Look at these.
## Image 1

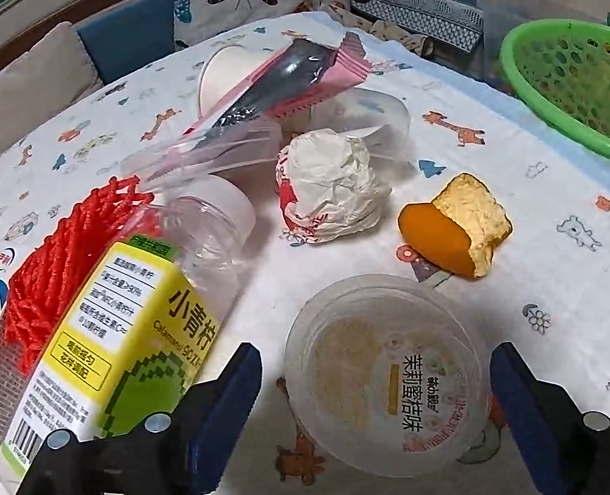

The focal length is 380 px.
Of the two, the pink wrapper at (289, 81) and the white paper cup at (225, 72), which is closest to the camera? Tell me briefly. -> The closer one is the pink wrapper.
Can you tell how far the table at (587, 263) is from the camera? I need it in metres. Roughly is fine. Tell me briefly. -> Roughly 0.16 m from the viewpoint.
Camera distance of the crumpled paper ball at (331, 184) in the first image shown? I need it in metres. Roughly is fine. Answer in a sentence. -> The camera is 0.15 m from the crumpled paper ball at (331, 184) in the first image shown.
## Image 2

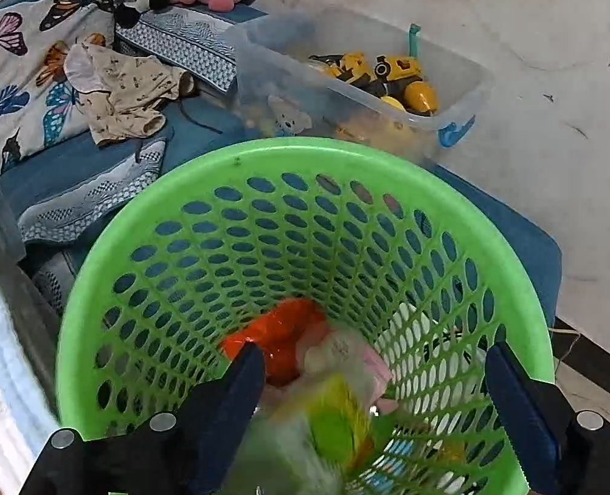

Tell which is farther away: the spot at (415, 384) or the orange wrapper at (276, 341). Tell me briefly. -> The orange wrapper at (276, 341), it's more distant.
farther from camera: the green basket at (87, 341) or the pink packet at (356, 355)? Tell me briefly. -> The pink packet is deeper.
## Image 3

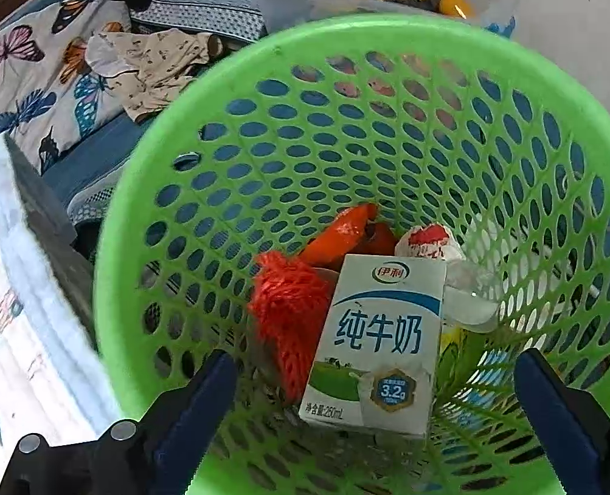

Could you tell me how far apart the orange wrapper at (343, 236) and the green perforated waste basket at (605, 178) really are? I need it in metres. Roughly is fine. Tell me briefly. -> Roughly 0.23 m.
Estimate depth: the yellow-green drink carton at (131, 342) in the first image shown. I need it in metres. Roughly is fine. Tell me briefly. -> About 0.11 m from the camera.
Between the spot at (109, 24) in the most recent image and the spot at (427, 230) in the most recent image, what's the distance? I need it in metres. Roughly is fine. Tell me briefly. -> I'd say 1.04 m.
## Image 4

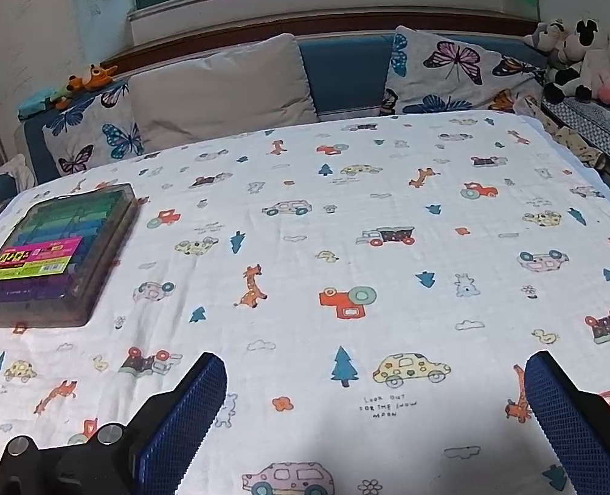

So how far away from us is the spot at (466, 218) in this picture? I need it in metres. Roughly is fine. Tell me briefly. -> About 0.36 m.
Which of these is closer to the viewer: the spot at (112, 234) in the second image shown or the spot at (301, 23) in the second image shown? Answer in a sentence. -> The nearer one is the spot at (112, 234) in the second image shown.
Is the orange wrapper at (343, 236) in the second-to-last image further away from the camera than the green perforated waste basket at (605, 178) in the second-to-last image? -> Yep.
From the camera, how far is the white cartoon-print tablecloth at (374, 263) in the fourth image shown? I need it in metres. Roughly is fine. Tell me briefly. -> Depth: 0.33 m.
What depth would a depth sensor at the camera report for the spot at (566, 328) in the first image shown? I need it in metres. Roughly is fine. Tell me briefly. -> Roughly 0.14 m from the viewpoint.
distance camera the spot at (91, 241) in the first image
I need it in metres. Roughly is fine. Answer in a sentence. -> The spot at (91, 241) in the first image sits about 0.15 m away.
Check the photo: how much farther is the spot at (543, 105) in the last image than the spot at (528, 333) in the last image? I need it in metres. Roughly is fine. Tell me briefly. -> by 0.90 m
